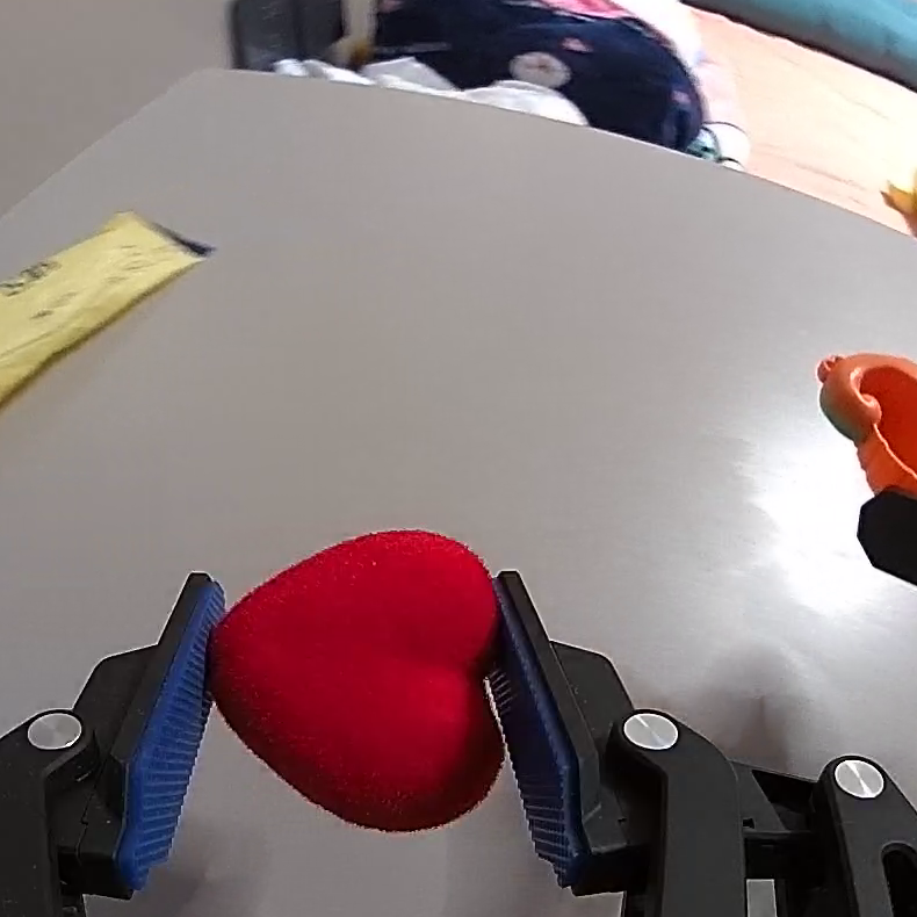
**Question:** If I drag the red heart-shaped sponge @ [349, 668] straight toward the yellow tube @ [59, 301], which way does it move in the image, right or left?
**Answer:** Left.

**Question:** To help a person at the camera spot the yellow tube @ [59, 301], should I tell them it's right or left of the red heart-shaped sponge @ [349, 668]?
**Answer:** Left.

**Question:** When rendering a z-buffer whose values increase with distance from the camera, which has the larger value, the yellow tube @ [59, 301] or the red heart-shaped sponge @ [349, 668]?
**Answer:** The yellow tube.

